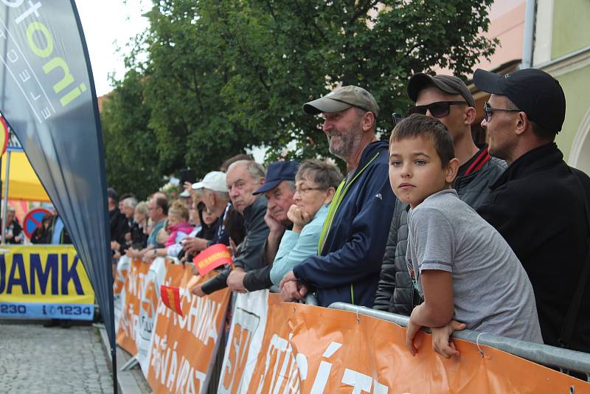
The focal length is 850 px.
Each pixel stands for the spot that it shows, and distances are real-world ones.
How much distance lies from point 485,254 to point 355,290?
5.82 feet

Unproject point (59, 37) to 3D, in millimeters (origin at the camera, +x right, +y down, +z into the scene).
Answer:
(-1218, -821, 4418)

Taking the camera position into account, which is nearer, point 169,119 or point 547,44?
point 547,44

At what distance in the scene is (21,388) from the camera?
8516 mm

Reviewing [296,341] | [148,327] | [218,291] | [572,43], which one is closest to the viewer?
[296,341]

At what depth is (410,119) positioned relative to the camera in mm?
2998

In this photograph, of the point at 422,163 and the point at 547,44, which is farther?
the point at 547,44

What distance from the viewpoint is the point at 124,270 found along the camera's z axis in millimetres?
13477

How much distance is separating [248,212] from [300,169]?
137 cm

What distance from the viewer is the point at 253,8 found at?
1084 centimetres

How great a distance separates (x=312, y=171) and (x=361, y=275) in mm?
1007

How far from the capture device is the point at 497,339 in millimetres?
2355

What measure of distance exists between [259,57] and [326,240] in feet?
22.2

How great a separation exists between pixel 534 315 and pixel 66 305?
12.3 meters

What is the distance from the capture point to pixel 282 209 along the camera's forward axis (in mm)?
5734

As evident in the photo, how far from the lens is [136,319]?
1092cm

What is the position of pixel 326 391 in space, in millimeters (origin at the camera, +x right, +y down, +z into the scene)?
(126, 784, 3449)

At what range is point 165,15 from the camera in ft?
61.5

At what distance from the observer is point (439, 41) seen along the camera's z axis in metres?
9.77

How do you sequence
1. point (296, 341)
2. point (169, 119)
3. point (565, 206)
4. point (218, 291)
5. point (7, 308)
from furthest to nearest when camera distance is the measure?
point (169, 119) → point (7, 308) → point (218, 291) → point (296, 341) → point (565, 206)

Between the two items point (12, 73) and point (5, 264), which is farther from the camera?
point (5, 264)

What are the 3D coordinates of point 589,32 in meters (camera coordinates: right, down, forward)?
(3.86, -2.16, 11.20)

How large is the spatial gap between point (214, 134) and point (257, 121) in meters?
7.51
